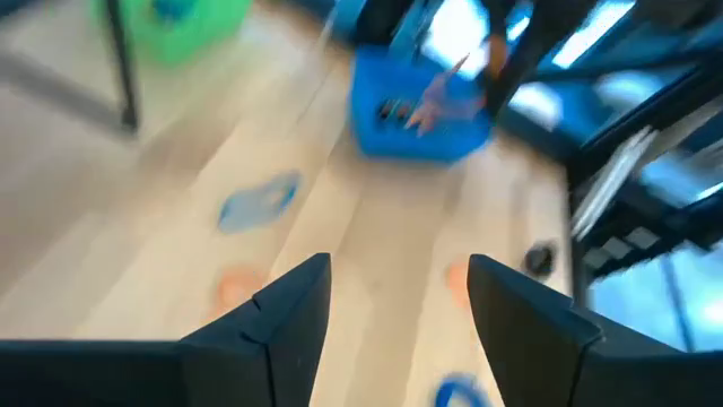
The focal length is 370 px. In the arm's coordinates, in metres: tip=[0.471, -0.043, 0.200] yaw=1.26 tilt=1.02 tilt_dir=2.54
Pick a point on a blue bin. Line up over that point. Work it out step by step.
Blue bin: at (390, 78)
Going straight down, the gripper lands at: (262, 379)
Offset right in the picture ≈ 0.091 m
Offset up in the picture ≈ 0.331 m
Picture right, in the arm's axes = (cos(yaw), sin(yaw)) = (cos(1.26), sin(1.26)) = (0.306, 0.952)
Picture up, in the arm's axes = (-sin(yaw), cos(yaw)) = (-0.952, 0.306)
Move = offset right × picture right + offset up × picture up = 0.091 × (0.306, 0.952) + 0.331 × (-0.952, 0.306) = (-0.287, 0.188) m
Goal = tip + move = (0.471, -0.043) + (-0.287, 0.188) = (0.184, 0.145) m
Length of the move = √((-0.287)² + 0.188²) = 0.343 m
Lined up before moving (within 0.02 m)? 0.343 ≥ 0.02, so no
